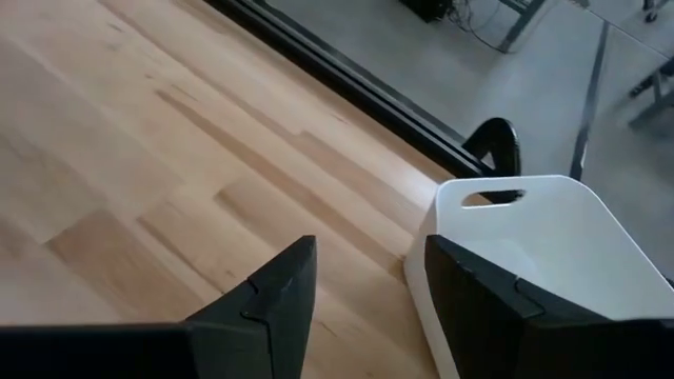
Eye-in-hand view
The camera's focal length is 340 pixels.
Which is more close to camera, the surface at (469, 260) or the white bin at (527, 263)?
the surface at (469, 260)
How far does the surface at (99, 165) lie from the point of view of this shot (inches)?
9.6 inches
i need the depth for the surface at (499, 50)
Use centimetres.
265.2 centimetres
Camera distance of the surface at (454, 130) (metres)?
1.890 metres
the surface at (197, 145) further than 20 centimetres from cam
yes
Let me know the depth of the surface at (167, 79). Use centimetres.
30.7 centimetres
